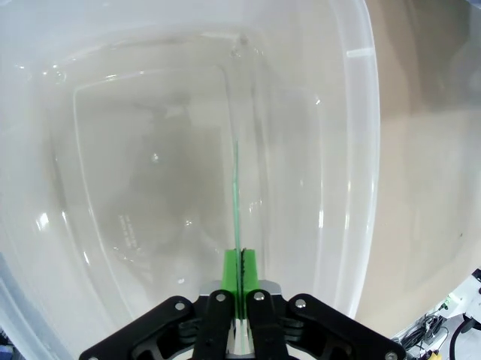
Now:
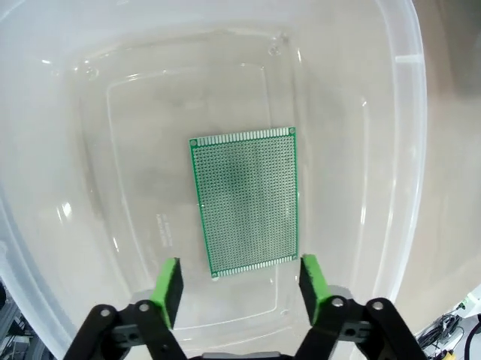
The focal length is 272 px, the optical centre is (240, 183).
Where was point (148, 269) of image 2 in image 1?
[115, 271]
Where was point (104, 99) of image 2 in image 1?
[70, 103]
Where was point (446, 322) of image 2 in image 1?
[428, 323]
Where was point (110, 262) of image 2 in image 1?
[78, 264]
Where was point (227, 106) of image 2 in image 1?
[188, 109]
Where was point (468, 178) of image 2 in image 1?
[441, 179]
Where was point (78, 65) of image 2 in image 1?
[47, 70]
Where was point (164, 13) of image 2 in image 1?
[129, 19]
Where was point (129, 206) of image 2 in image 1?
[95, 208]
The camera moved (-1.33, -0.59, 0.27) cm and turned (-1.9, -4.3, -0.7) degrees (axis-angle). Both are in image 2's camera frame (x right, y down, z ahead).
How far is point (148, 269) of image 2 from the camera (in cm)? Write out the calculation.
In image 1: (115, 271)
Lens distortion: too large to triangulate
Depth by eye ~ 21.1 cm
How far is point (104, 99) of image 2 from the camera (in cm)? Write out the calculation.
In image 1: (70, 103)
Lens distortion: too large to triangulate
Depth by eye ~ 16.1 cm
